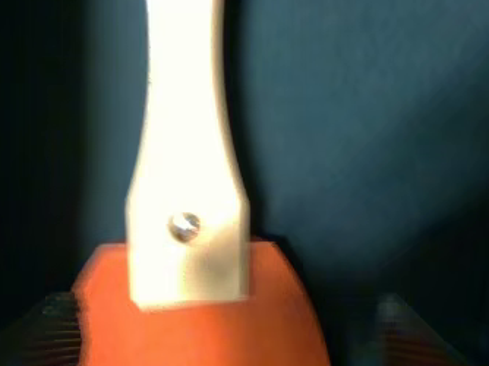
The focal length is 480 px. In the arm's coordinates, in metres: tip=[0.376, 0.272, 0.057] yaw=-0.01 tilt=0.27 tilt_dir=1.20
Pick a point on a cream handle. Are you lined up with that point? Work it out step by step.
Cream handle: at (185, 202)
Where the gripper would land: (213, 244)
Gap right in the image ≈ -0.008 m
Gap up in the image ≈ 0.013 m
Image right, in the arm's axes = (cos(yaw), sin(yaw)) = (cos(-0.01), sin(-0.01)) = (1.000, -0.010)
Image up, in the arm's axes = (-sin(yaw), cos(yaw)) = (0.010, 1.000)
Move = gap right × image right + gap up × image up = -0.008 × (1.000, -0.010) + 0.013 × (0.010, 1.000) = (-0.008, 0.013) m
Target = tip + move = (0.376, 0.272) + (-0.008, 0.013) = (0.368, 0.285) m
Length of the move = √((-0.008)² + 0.013²) = 0.015 m
Lined up (within 0.02 m)? 0.015 < 0.02, so yes
